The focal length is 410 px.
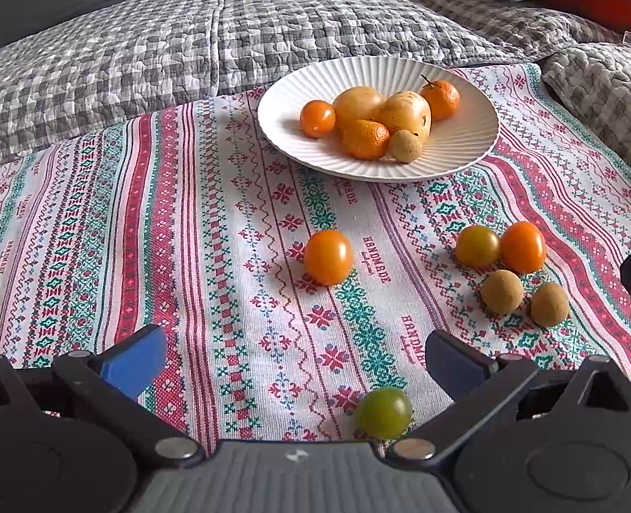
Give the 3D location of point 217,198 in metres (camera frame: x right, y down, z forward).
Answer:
(-0.078, -0.046, 0.314)

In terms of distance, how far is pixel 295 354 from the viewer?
0.23 metres

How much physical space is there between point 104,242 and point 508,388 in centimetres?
30.7

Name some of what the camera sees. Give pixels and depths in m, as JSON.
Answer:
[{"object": "patterned cloth", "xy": [199, 246], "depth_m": 0.284}, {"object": "white ribbed plate", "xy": [471, 94], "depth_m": 0.348}, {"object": "yellow-green tomato", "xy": [477, 245], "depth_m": 0.255}, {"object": "orange tomato", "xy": [328, 257], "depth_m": 0.252}, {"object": "green tomato", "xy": [384, 412], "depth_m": 0.188}]

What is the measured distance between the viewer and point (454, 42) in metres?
0.43

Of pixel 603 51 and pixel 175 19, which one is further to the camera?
pixel 175 19

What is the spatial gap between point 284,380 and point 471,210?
0.19 m

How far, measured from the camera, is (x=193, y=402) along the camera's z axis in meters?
0.21

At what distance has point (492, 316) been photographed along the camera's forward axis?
239 millimetres

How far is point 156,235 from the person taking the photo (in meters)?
0.29

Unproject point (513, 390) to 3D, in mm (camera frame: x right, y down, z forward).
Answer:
(45, 31, 81)

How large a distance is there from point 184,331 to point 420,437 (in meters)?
0.20

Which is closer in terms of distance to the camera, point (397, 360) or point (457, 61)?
point (397, 360)

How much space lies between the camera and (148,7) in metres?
0.61

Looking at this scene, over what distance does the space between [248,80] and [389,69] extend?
160 millimetres

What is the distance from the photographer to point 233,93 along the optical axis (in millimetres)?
431

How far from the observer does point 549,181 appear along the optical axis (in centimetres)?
30.9

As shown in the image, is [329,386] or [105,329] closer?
[329,386]
